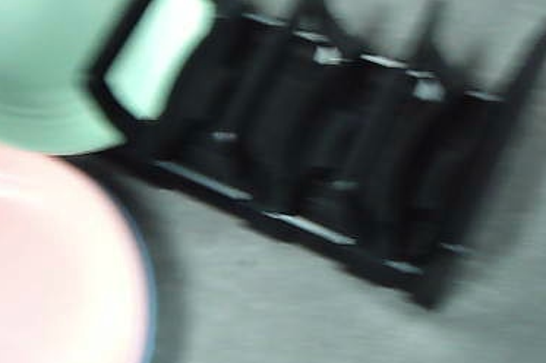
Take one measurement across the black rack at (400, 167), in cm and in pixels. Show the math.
Physical size: about 17.8 cm
Opposite edges: (127, 5), (494, 163)
Size in the image = sqrt((494 - 127)^2 + (163 - 5)^2) = 400 px
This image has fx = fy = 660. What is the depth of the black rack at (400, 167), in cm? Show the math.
Distance from the camera = focal length * physical size / size in the image = 660 * 17.8 / 400 = 29.4 cm
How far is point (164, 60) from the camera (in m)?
0.359
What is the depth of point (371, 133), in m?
0.270
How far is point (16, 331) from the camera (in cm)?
33.7
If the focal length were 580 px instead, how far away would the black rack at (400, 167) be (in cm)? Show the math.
Distance from the camera = focal length * physical size / size in the image = 580 * 17.8 / 400 = 25.8 cm
